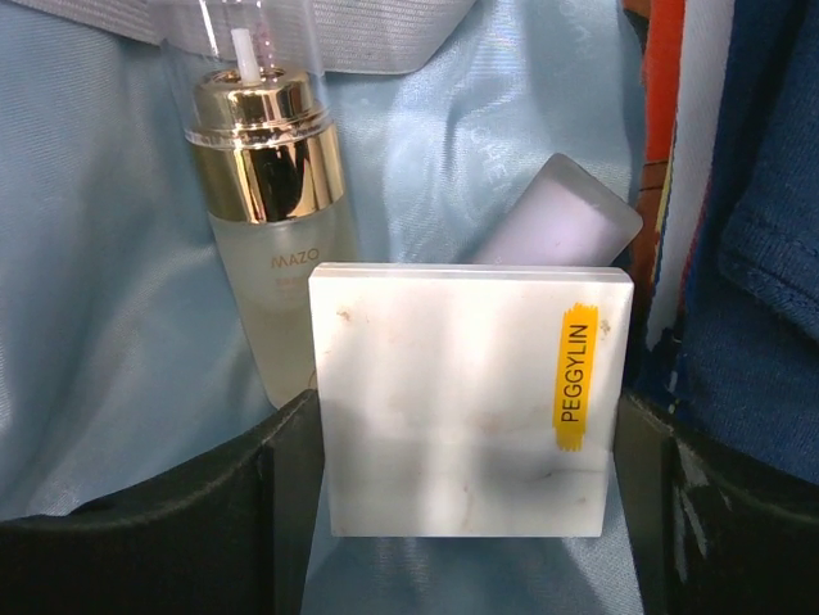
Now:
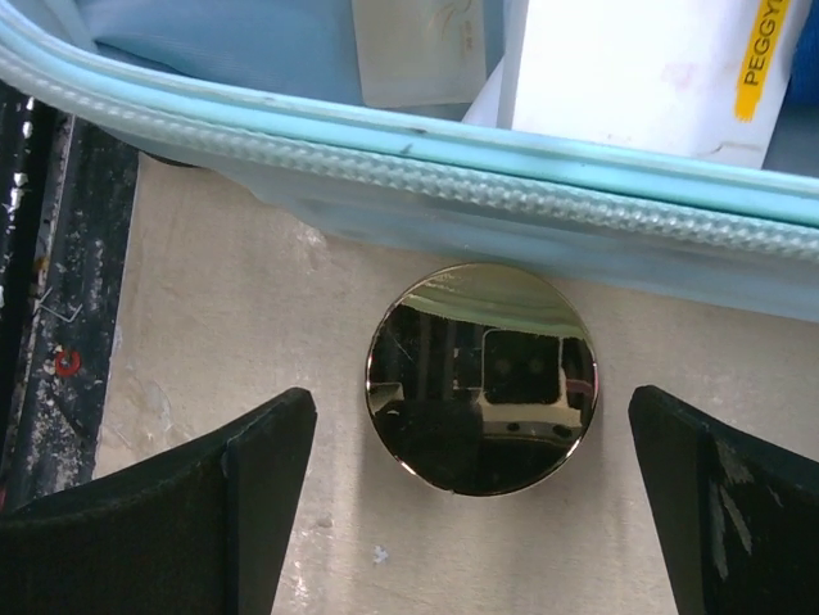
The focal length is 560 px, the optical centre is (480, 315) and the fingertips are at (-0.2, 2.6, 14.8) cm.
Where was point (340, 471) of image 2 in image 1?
out of view
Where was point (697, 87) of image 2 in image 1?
[507, 429]
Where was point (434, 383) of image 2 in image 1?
out of view
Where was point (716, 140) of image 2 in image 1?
[544, 469]
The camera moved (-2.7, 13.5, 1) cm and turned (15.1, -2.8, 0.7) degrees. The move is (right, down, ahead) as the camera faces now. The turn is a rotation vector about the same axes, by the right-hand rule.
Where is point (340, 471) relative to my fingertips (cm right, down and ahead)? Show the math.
In image 1: out of view, so can't triangulate
Depth ≈ 17.6 cm
Right of the camera = (x - centre x) · depth / focal length = (340 - 480) · 17.6 / 560 = -4.4 cm
Down from the camera = (y - centre y) · depth / focal length = (471 - 315) · 17.6 / 560 = 4.9 cm
From the fingertips = (right, down, depth) - fingertips = (-4.4, 4.9, 17.6) - (-0.2, 2.6, 14.8) = (-4.2, 2.3, 2.8) cm
Would closing now pinch that exact spot? no
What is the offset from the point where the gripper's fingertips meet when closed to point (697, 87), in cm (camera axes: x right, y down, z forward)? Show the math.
In image 1: (507, 429)
Lens distortion: small
Without the rotation = (507, 429) rotated by (-15.1, 2.8, -0.7) degrees = (541, 596)
Parallax in y = 596 - 87 = 509 px
Pixels from centre = 596 - 315 = 281 px
Depth = (focal length · move down - pixels from centre · move ahead) / parallax = (560 · 13.5 - 281 · 1) / 509 = (7560 - 281) / 509 = 7279 / 509 = 14.3 cm
Right of the camera = (x - centre x) · depth / focal length = (697 - 480) · 14.3 / 560 = 5.5 cm
Down from the camera = (y - centre y) · depth / focal length = (87 - 315) · 14.3 / 560 = -5.8 cm
From the fingertips = (right, down, depth) - fingertips = (5.5, -5.8, 14.3) - (-0.2, 2.6, 14.8) = (5.7, -8.4, -0.5) cm
Would closing now pinch that exact spot? no
